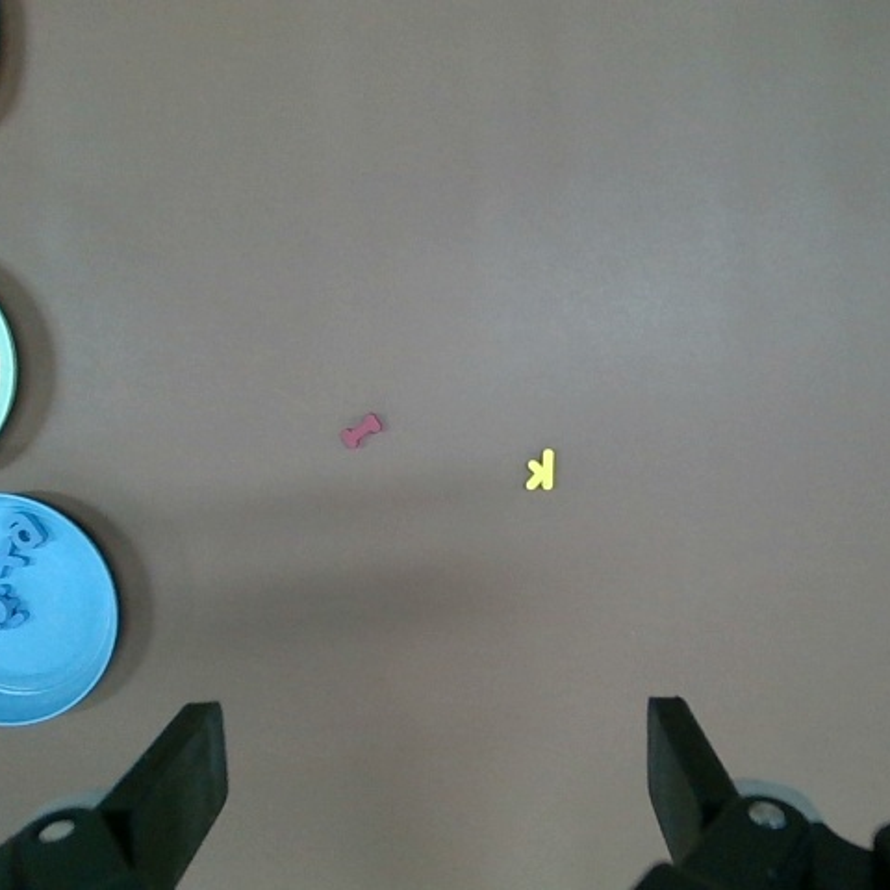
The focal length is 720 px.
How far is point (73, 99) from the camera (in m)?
0.573
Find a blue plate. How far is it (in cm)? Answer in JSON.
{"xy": [2, 592], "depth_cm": 60.5}
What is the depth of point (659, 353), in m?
0.577
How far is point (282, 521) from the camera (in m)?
0.602
